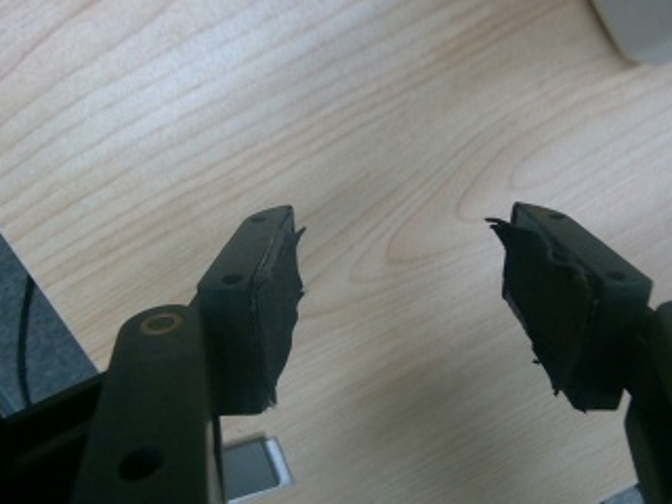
Pixel (534, 198) appears at a camera distance of 16.1 cm.
When pixel (610, 135) and pixel (320, 448) are compared by distance to the camera, the closer is pixel (610, 135).
The image puts pixel (305, 444) at a depth of 18.0 cm.
